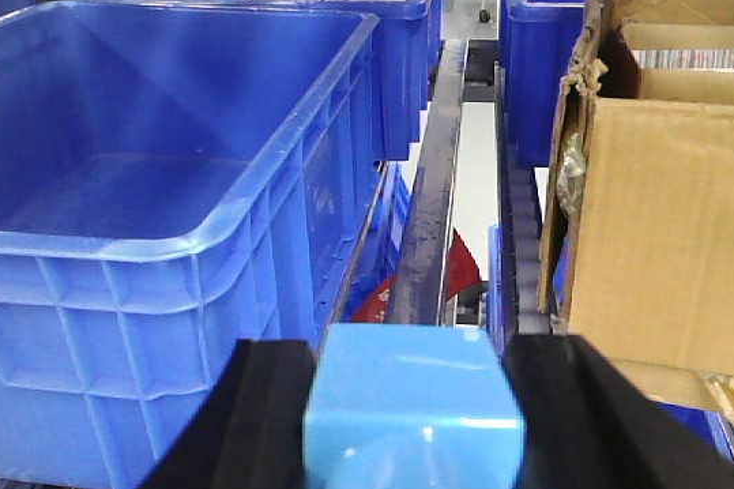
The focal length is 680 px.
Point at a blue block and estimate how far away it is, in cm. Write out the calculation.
Location: (413, 437)
Edge pixels: (306, 427), (523, 443)
Size in the image = √((523 - 306)² + (443 - 427)²) = 218 px
Real size ≈ 2.9 cm
Depth = focal length × real size / size in the image = 680 × 2.9 / 218 = 9.0 cm
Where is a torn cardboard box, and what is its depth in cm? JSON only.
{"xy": [697, 211], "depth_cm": 34.5}
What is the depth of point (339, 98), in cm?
48.4
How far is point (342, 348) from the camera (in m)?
0.11
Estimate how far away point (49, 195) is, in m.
0.64
